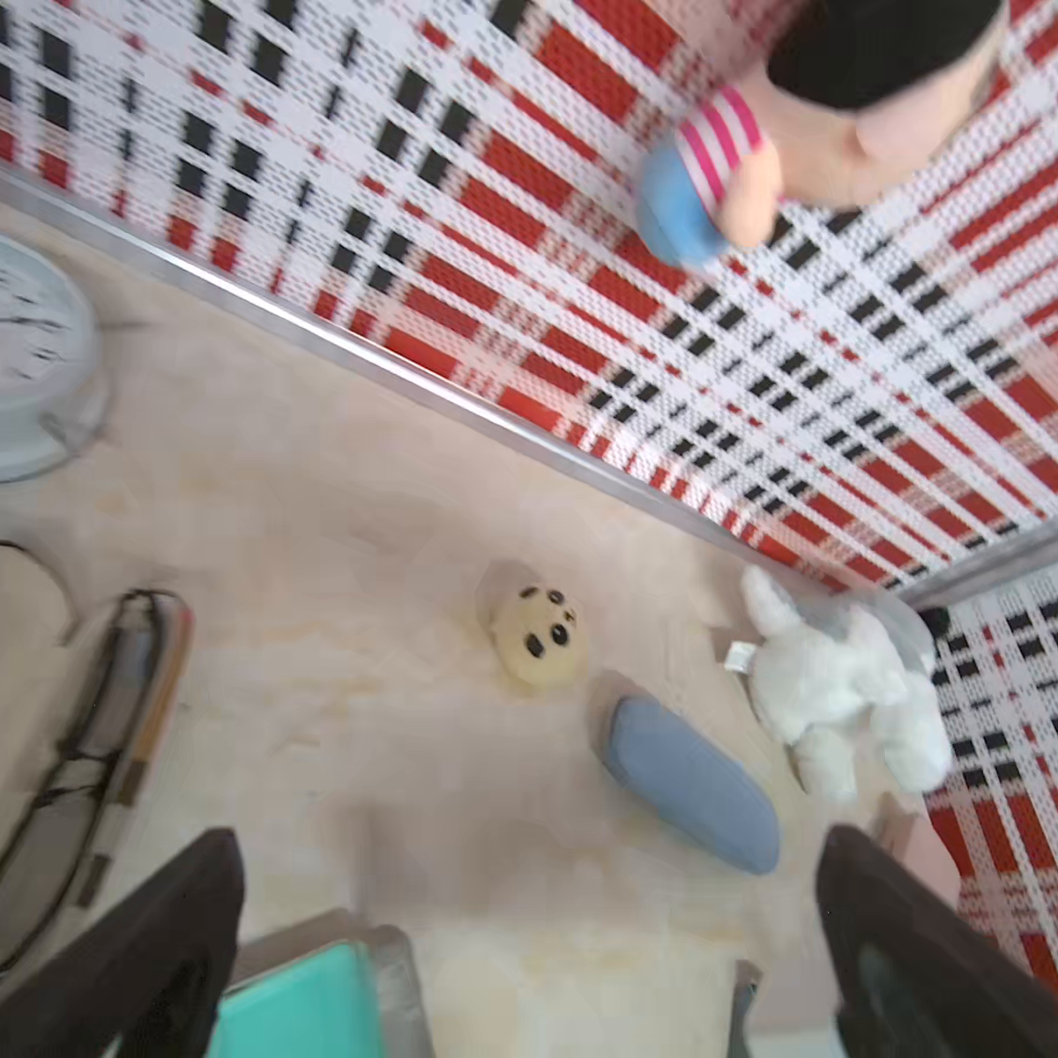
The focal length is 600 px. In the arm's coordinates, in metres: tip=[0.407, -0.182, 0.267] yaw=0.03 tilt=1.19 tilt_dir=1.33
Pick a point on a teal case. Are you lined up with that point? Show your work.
Teal case: pixel (312, 998)
Going straight down, the gripper lands at: (212, 947)
Error right in the image ≈ 0.041 m
Error up in the image ≈ -0.017 m
Image right, in the arm's axes = (cos(yaw), sin(yaw)) = (cos(0.03), sin(0.03)) = (1.000, 0.030)
Image up, in the arm's axes = (-sin(yaw), cos(yaw)) = (-0.030, 1.000)
Move = error right × image right + error up × image up = 0.041 × (1.000, 0.030) + (-0.017) × (-0.030, 1.000) = (0.042, -0.016) m
Goal = tip + move = (0.407, -0.182) + (0.042, -0.016) = (0.449, -0.198) m
Length of the move = √(0.042² + (-0.016)²) = 0.045 m
Lined up (within 0.02 m)? 0.045 ≥ 0.02, so no
